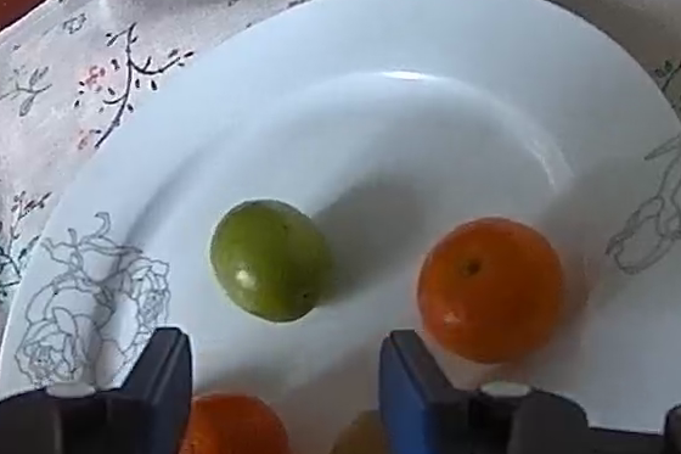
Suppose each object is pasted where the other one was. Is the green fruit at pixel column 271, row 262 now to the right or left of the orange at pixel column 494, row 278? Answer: right
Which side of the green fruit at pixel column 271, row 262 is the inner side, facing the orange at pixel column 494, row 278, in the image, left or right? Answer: right
